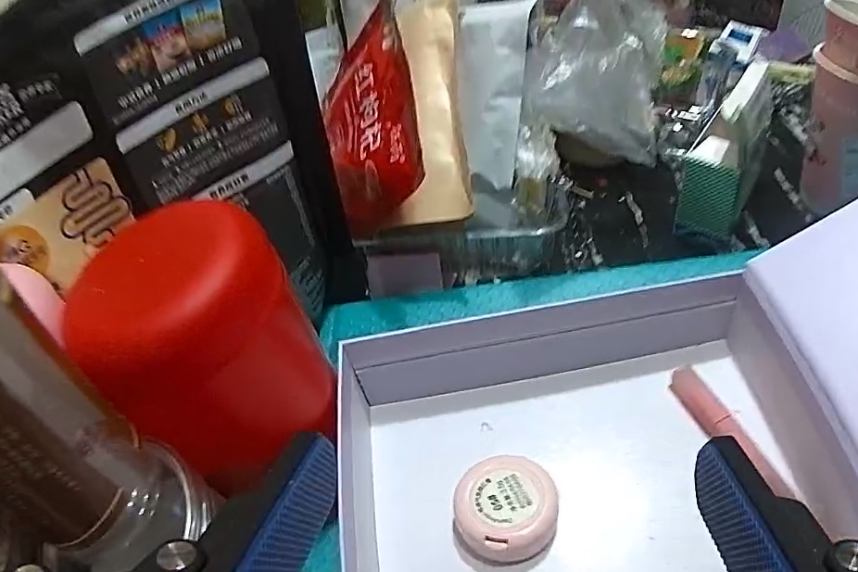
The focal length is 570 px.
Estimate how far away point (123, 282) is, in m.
0.184
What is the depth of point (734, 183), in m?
0.366
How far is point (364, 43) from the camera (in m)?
0.351
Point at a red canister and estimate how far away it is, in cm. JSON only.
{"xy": [185, 322], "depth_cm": 17.5}
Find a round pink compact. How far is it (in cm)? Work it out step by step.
Location: (504, 498)
Endpoints: (454, 509), (557, 509)
Size in pixels = 557 - 454 = 103 px
Physical size: about 4.7 cm
Depth = focal length * physical size / size in pixels = 570 * 4.7 / 103 = 26.0 cm
